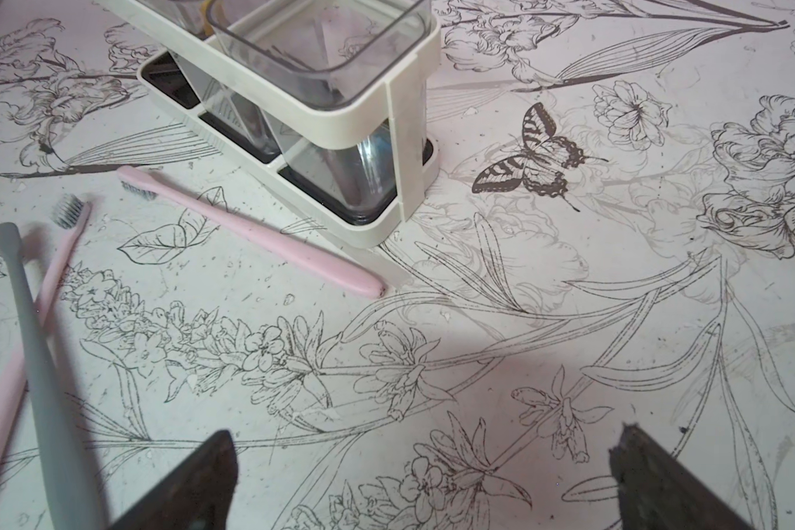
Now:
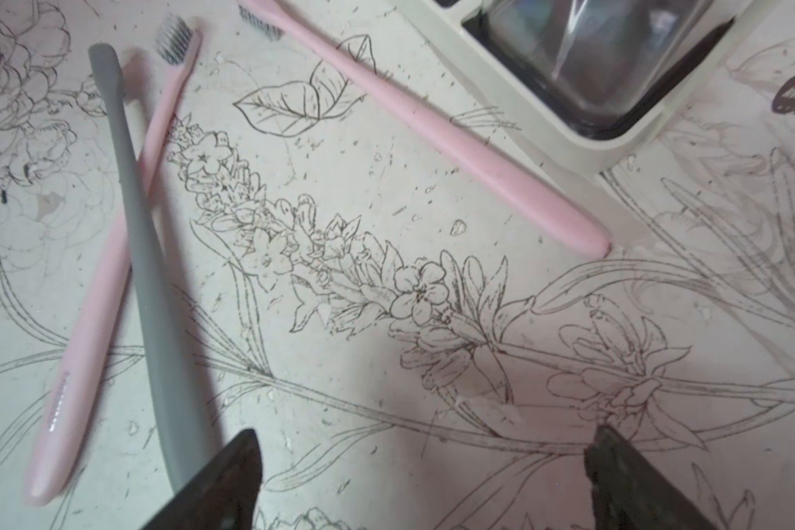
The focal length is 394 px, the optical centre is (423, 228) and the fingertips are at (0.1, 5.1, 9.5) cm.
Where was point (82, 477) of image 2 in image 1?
out of view
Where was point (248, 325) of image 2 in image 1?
[130, 406]
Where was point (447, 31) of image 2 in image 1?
[270, 177]
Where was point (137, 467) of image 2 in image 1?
out of view
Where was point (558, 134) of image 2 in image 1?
[341, 227]
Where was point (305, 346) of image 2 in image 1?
[177, 409]
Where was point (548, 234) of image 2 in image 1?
[348, 290]
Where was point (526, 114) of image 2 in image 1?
[324, 218]
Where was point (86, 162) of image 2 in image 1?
out of view
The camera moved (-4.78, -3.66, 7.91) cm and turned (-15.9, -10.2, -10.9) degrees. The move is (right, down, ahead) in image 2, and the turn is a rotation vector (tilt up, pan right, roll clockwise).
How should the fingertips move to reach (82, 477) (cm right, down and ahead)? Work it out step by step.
Match in image 1: out of view, so can't triangulate
Depth by eye ≈ 14.1 cm
Right of the camera ≈ -12.2 cm
Down from the camera ≈ 8.3 cm
From the fingertips = (right, down, depth) − fingertips = (-12.2, 8.3, 14.1) − (0.1, 5.1, 9.5) = (-12.3, 3.2, 4.6) cm
If I closed now, would that point be between the fingertips? no
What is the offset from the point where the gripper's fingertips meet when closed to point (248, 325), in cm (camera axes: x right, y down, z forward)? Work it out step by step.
Match in image 1: (130, 406)
Lens distortion: small, but non-square pixels can throw off triangulation
Depth by eye ≈ 14.9 cm
Right of the camera ≈ -6.6 cm
Down from the camera ≈ 3.4 cm
From the fingertips = (right, down, depth) − fingertips = (-6.6, 3.4, 14.9) − (0.1, 5.1, 9.5) = (-6.7, -1.7, 5.4) cm
If I closed now, would that point be between the fingertips? no
